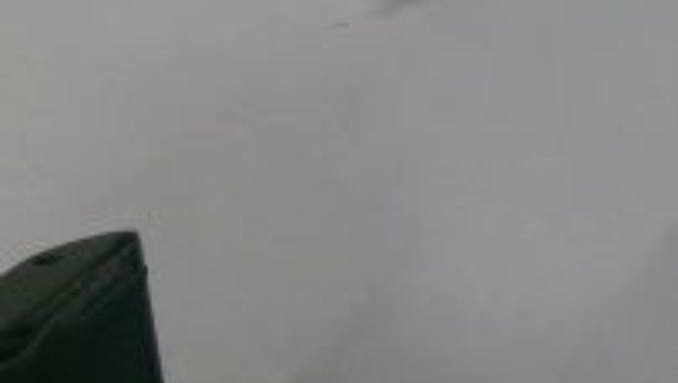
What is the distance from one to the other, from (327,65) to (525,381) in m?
0.078

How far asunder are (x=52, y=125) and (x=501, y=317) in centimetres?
10.0

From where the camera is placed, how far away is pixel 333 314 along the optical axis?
0.131 metres

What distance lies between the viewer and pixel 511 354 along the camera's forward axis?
122 mm

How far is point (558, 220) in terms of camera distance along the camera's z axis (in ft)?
0.436

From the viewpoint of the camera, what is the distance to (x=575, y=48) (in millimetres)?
152

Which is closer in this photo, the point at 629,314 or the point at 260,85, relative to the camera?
the point at 629,314

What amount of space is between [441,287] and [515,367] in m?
0.020

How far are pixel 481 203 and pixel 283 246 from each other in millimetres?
38

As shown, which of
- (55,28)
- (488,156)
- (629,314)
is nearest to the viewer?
(629,314)

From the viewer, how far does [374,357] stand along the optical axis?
0.126 metres

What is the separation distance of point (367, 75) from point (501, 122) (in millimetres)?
30

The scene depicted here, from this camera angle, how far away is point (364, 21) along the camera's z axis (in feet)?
0.537

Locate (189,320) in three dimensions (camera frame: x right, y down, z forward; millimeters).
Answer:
(-26, 23, 135)

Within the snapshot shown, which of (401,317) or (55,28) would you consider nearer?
(401,317)

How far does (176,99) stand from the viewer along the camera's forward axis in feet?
0.528

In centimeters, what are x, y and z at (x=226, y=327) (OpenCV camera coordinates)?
(-1.9, 2.4, 13.3)

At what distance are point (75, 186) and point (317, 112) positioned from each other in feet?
0.161

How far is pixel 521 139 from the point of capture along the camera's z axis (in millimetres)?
143

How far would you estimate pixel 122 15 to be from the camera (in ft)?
0.573

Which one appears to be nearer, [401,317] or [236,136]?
[401,317]

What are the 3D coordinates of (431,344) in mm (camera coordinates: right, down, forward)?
(16, 27, 125)

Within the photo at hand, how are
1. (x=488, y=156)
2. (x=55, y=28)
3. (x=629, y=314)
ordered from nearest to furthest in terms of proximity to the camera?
(x=629, y=314)
(x=488, y=156)
(x=55, y=28)
